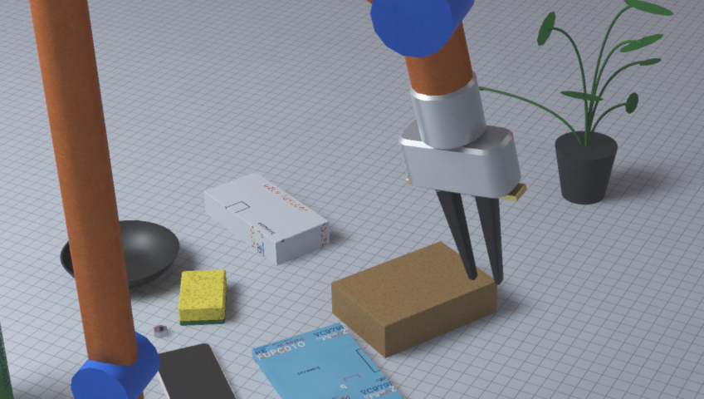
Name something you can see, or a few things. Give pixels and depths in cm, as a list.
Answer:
- sponge (202, 298): 180.8 cm

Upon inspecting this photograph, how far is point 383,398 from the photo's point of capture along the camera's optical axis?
5.385 feet

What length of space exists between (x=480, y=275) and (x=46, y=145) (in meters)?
0.803

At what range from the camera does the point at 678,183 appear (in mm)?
2087

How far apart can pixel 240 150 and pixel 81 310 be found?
0.853 meters

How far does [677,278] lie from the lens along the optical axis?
6.133 ft

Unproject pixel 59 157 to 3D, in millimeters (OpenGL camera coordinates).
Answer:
(-267, 38, -1299)

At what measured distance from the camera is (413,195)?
207.5 centimetres

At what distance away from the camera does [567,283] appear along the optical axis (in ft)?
6.121

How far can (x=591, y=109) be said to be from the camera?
1.993 metres

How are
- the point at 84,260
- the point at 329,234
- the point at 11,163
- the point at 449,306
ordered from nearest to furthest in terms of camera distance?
the point at 84,260, the point at 449,306, the point at 329,234, the point at 11,163

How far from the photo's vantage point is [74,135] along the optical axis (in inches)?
50.40

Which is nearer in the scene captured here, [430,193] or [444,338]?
[444,338]

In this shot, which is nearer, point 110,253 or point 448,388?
point 110,253

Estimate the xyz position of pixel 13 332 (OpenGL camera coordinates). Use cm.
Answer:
(-42.7, -16.8, -179.9)

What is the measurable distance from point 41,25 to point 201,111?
3.616 feet

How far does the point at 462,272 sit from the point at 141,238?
0.457 metres

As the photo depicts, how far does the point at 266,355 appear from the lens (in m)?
1.720
